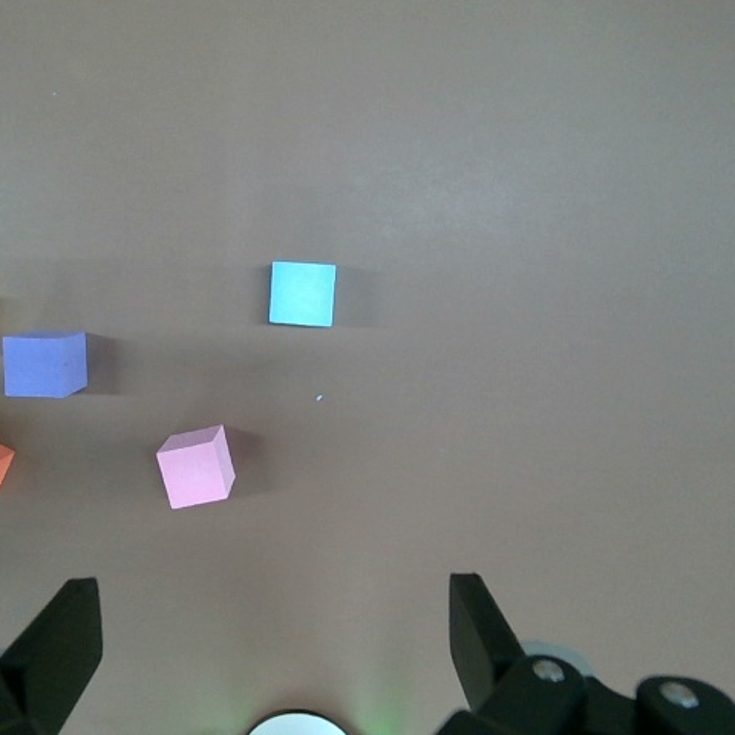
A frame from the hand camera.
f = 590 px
> Estimate how much forward motion is left before the fingertips come level with the small matte purple foam cube @ (193, 458). Use centimetres. No need to be exact.
42 centimetres.
> Should you shift left or right to be lined up with the small matte purple foam cube @ (193, 458)?
Left.
